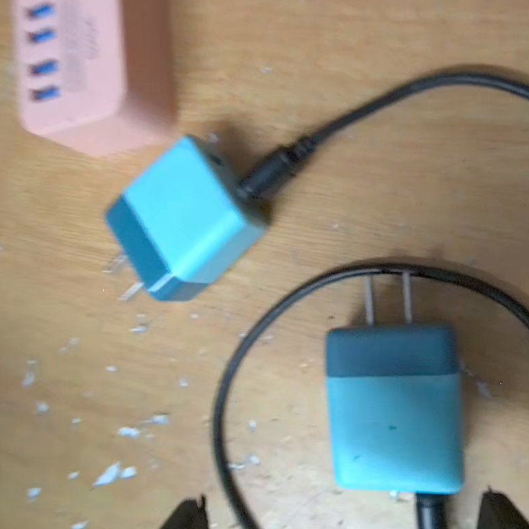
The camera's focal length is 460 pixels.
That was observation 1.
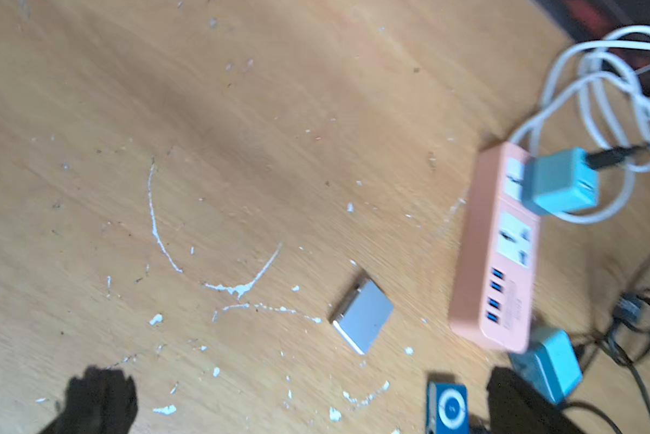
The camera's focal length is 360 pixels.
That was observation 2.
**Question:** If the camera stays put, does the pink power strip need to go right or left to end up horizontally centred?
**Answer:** Left

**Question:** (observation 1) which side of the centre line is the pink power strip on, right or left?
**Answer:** Left

